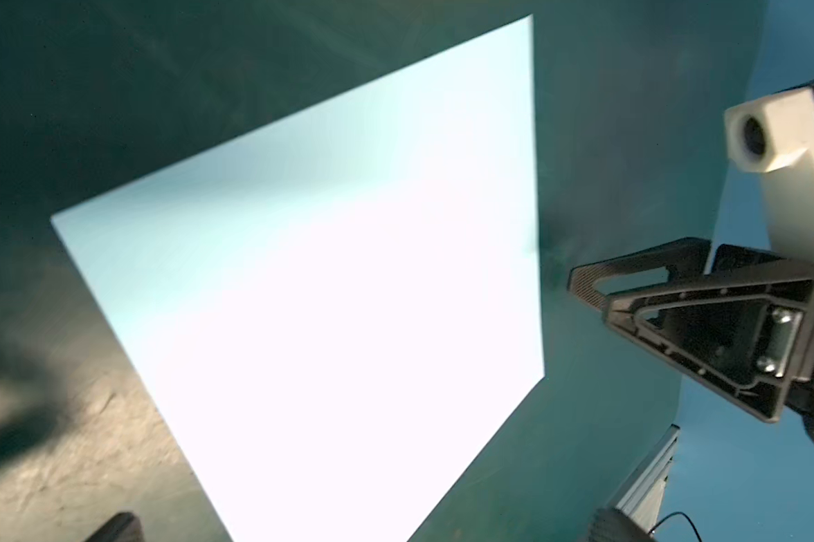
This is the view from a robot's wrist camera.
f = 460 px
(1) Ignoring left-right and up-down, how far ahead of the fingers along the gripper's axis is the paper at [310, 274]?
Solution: That'd be 6.5 cm.
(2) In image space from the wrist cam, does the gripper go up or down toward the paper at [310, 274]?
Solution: Nudge it up.
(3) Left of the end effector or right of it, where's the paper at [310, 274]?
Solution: Confirmed: left.
